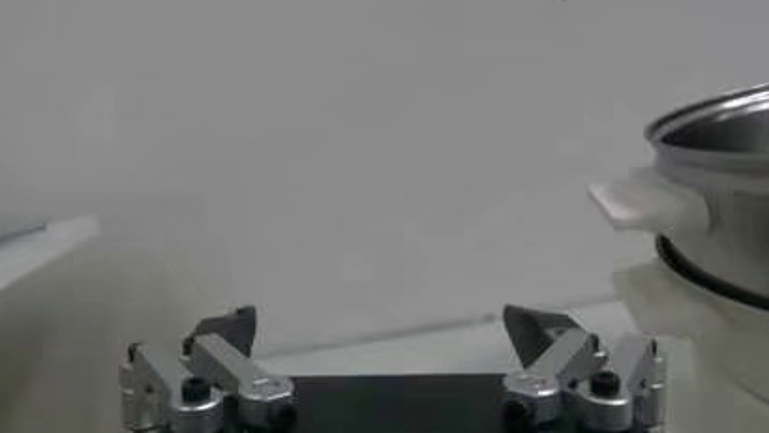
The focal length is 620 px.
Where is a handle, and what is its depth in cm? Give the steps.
Pixel: (646, 203)
Edge pixels: (595, 201), (704, 201)
Size in the image = 704 − 595 = 109 px
Actual size ≈ 5.7 cm
Distance = focal length × actual size / size in the image = 620 × 5.7 / 109 = 32.4 cm
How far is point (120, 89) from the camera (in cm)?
68.8
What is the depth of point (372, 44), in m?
0.650
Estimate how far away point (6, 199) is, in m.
0.726
